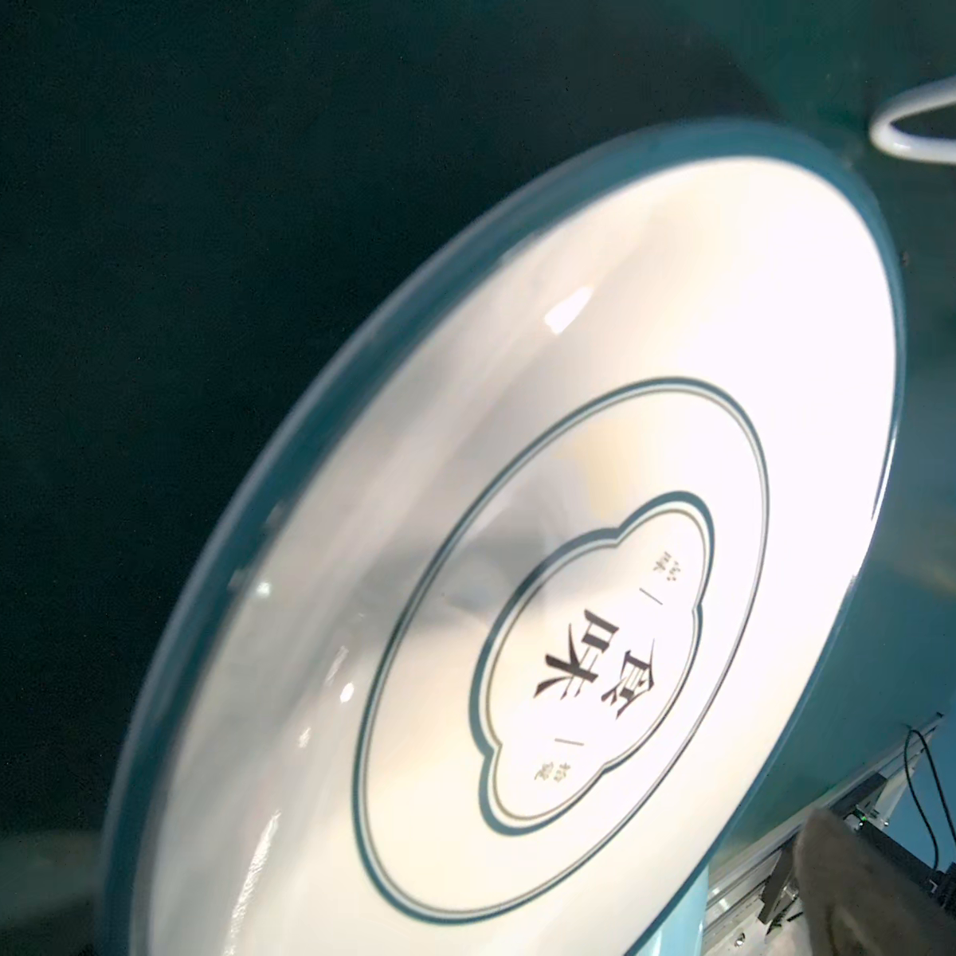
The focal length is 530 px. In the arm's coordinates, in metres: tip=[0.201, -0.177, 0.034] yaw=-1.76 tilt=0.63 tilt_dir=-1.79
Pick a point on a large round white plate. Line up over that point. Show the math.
Large round white plate: at (513, 599)
Going straight down, the gripper lands at: (456, 755)
Gap right in the image ≈ 0.015 m
Gap up in the image ≈ 0.029 m
Image right, in the arm's axes = (cos(yaw), sin(yaw)) = (cos(-1.76), sin(-1.76)) = (-0.188, -0.982)
Image up, in the arm's axes = (-sin(yaw), cos(yaw)) = (0.982, -0.188)
Move = gap right · image right + gap up · image up = 0.015 · (-0.188, -0.982) + 0.029 · (0.982, -0.188) = (0.026, -0.020) m
Target = tip + move = (0.201, -0.177) + (0.026, -0.020) = (0.227, -0.197) m
Length of the move = √(0.026² + (-0.020)²) = 0.033 m
Lined up already (within 0.02 m)? 0.033 ≥ 0.02, so no
